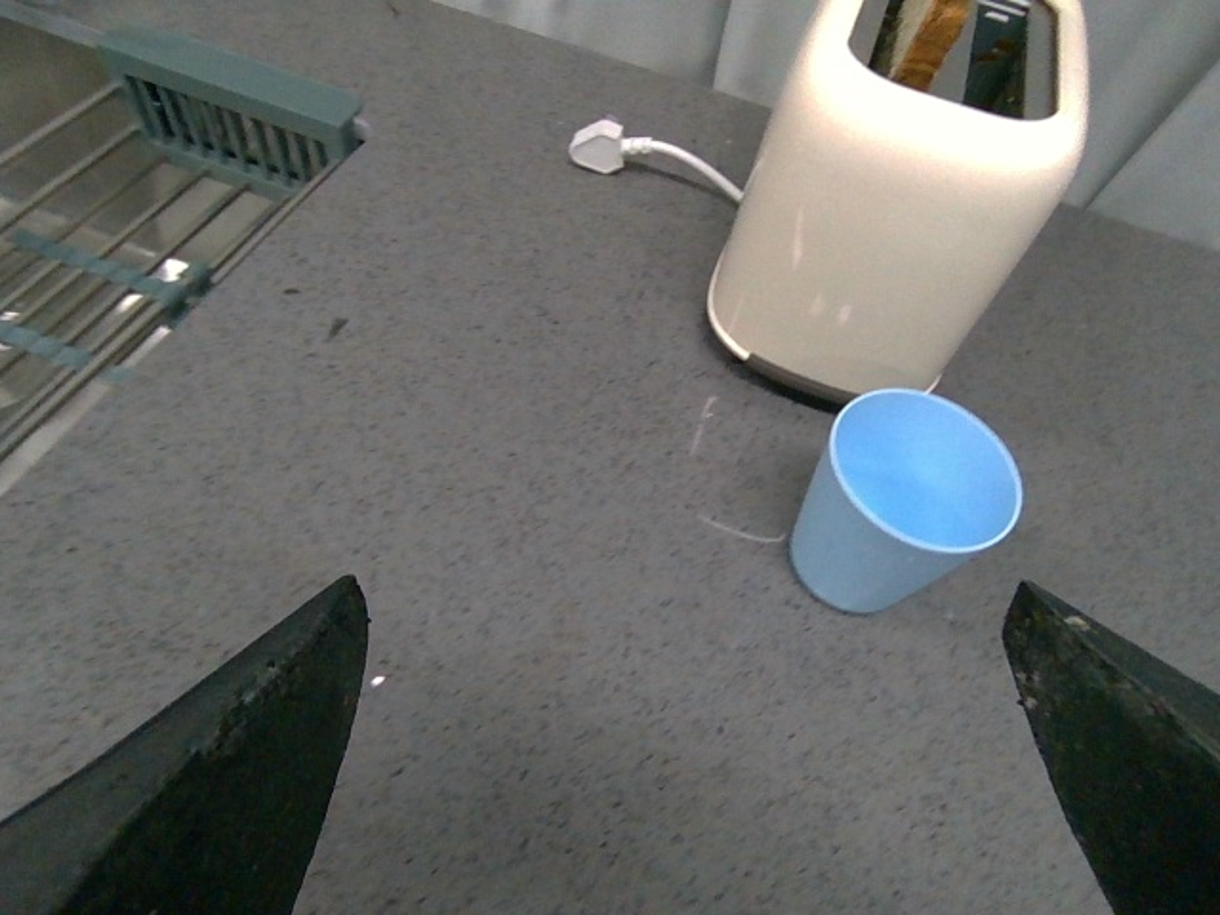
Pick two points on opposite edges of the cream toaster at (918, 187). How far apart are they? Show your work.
True size: about 12.4 cm
Edge pixels: (767, 131), (1037, 232)
Apparent size = sqrt((1037 - 767)^2 + (232 - 131)^2) = 288 px
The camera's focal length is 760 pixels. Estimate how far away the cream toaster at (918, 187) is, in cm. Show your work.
Distance from the camera = focal length * true size / apparent size = 760 * 12.4 / 288 = 32.7 cm
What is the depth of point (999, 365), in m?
0.464
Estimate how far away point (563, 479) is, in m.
0.372
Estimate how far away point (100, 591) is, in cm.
31.0
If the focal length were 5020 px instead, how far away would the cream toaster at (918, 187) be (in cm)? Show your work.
Distance from the camera = focal length * true size / apparent size = 5020 * 12.4 / 288 = 216.1 cm
